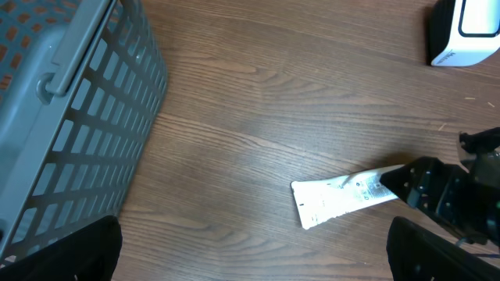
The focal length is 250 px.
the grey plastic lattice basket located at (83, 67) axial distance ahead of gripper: 12.3 centimetres
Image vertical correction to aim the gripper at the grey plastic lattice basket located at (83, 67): up
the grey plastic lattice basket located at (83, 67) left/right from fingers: left: 12.5 centimetres
